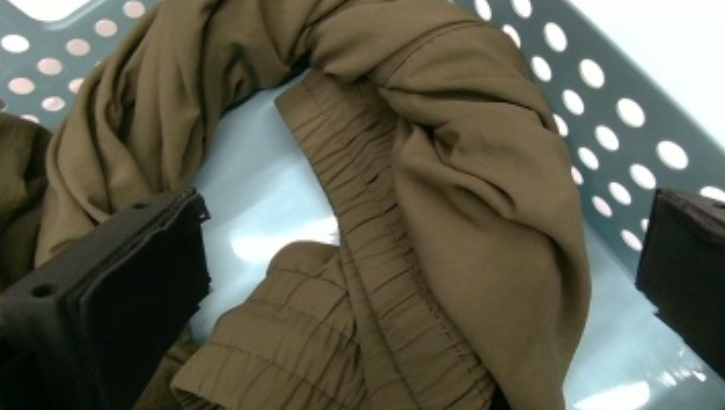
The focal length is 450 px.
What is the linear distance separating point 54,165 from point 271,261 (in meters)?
0.083

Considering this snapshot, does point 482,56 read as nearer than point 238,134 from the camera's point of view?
Yes

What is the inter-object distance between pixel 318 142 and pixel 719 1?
0.605 feet

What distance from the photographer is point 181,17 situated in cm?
15.5

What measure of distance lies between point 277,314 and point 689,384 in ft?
0.479

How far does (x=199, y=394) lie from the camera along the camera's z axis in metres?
0.134

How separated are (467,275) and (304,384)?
5.9 centimetres

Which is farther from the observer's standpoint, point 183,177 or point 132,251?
point 183,177

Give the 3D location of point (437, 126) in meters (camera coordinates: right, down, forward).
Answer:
(0.024, -0.025, 0.139)

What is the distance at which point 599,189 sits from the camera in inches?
5.81

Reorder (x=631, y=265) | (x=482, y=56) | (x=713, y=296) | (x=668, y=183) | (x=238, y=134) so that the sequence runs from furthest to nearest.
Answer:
(x=238, y=134)
(x=631, y=265)
(x=482, y=56)
(x=668, y=183)
(x=713, y=296)

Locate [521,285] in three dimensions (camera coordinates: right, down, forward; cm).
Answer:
(4.3, 2.2, 11.8)

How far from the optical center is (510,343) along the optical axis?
0.117 m

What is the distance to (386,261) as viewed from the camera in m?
0.146

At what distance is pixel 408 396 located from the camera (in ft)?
0.410

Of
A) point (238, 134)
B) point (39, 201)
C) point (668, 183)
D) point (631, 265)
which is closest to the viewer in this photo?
point (668, 183)

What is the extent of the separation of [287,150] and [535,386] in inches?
5.43

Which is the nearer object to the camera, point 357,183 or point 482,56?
point 482,56

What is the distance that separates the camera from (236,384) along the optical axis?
0.134m

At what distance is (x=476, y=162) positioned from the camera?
12.3 cm

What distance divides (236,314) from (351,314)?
3.9cm

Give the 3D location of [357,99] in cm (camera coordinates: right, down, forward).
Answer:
(-0.2, -4.4, 18.4)

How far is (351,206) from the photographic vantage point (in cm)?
17.3
